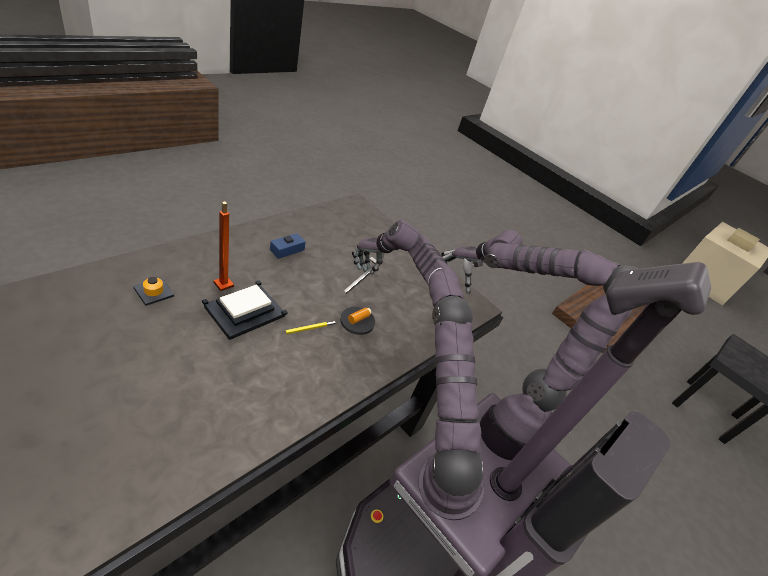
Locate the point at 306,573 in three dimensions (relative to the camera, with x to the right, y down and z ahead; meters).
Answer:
(-0.294, 1.082, 1.742)

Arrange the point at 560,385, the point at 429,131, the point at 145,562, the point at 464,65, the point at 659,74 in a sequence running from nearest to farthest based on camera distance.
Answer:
1. the point at 560,385
2. the point at 145,562
3. the point at 659,74
4. the point at 429,131
5. the point at 464,65

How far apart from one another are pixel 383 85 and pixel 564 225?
10.359ft

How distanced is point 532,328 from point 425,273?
6.789 ft

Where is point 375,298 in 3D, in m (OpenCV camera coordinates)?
(-0.031, 0.039, 1.691)

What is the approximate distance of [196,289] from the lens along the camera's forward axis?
4.978 feet

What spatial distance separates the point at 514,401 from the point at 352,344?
1.749ft

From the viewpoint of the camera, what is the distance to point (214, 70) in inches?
195.37

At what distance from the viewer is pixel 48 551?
91.8 cm

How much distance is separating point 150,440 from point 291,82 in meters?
5.05

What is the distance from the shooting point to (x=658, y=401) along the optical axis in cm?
287.9

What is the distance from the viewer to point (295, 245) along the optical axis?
1.74 m

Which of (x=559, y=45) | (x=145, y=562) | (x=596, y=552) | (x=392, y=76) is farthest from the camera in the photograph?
(x=392, y=76)

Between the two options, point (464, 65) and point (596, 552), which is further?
point (464, 65)

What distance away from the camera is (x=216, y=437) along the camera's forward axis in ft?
3.83

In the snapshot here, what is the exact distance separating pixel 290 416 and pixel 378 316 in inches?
19.80

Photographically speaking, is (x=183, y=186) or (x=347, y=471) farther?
(x=183, y=186)

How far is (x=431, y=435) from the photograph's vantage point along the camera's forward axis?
2313 millimetres

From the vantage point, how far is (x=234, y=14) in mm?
4715

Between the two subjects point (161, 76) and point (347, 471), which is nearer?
point (347, 471)

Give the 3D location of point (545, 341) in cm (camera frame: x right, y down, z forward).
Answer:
(106.9, 35.4, 304.3)

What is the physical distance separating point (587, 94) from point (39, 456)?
491.2 centimetres

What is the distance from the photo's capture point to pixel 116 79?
332.0cm
